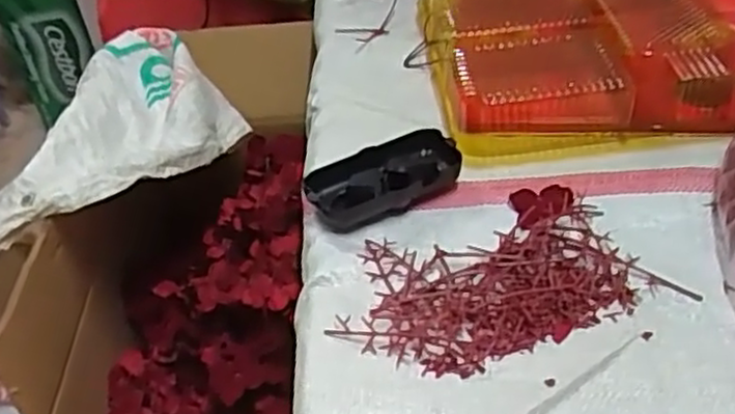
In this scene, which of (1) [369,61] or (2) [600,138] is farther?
(1) [369,61]

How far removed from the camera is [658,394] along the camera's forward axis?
402mm

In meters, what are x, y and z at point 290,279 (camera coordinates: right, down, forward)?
(-0.084, 0.079, 0.832)

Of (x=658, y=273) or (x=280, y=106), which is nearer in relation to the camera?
(x=658, y=273)

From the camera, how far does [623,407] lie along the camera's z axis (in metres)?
0.399

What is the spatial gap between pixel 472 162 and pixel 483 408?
0.682 ft

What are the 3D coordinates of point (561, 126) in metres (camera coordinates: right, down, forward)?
(0.148, -0.062, 0.573)

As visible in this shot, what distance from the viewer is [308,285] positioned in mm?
477

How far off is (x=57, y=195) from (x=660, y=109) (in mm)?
525

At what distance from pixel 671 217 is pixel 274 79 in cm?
61.5

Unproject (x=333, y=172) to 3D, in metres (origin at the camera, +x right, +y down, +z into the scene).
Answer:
(-0.024, -0.024, 0.532)

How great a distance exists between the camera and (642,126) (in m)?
0.564

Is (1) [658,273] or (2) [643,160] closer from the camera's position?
(1) [658,273]

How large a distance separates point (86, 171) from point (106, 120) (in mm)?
96

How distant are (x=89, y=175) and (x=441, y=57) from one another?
34.8 centimetres

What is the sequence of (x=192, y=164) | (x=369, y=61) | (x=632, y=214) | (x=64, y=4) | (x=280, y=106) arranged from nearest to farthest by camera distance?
1. (x=632, y=214)
2. (x=369, y=61)
3. (x=192, y=164)
4. (x=280, y=106)
5. (x=64, y=4)

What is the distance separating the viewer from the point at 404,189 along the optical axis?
19.99 inches

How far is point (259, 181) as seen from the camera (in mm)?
952

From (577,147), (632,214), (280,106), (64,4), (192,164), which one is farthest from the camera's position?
(64,4)

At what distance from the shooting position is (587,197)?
20.20 inches

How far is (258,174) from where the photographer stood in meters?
0.975

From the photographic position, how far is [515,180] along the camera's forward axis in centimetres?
53.8

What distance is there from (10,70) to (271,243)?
125.0 centimetres
